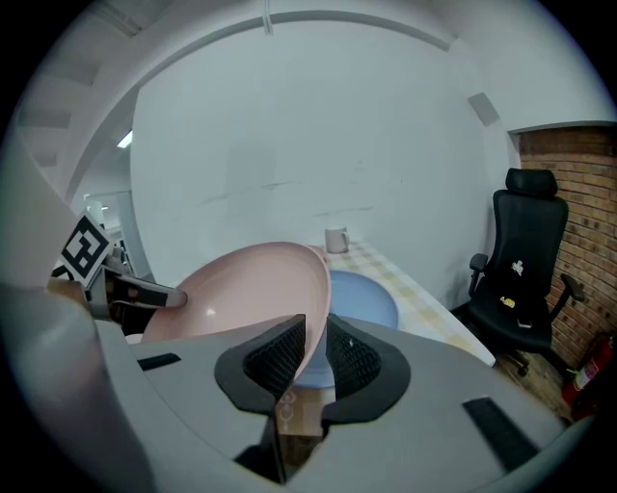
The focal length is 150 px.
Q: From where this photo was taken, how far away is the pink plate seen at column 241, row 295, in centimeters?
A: Approx. 17.5 centimeters
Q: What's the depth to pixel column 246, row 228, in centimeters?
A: Approx. 62.6 centimeters
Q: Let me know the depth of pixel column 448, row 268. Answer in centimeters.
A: Approx. 72.2 centimeters
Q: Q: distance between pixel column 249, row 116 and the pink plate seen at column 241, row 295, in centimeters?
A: Approx. 73.1 centimeters
